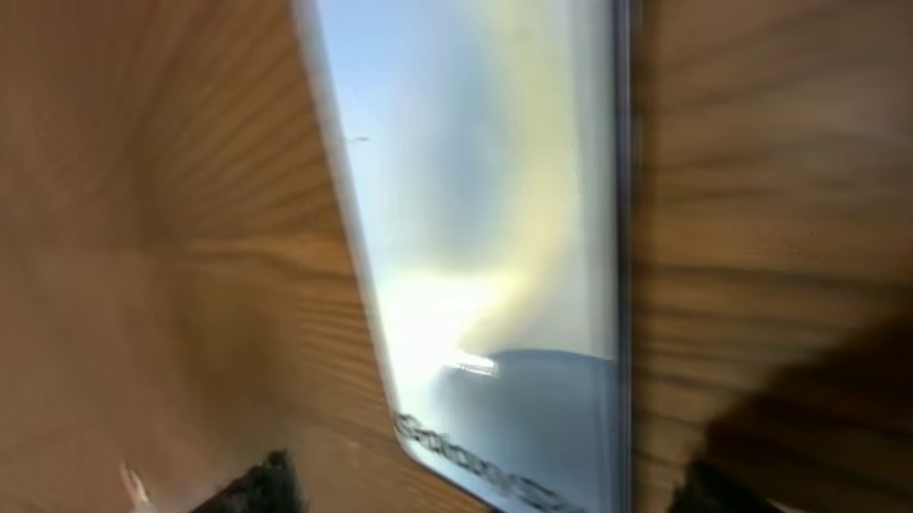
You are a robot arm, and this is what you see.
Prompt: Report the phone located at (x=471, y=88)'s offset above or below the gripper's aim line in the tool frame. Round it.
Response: up: 0.06 m

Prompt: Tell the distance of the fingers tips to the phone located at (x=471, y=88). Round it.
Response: ~0.07 m

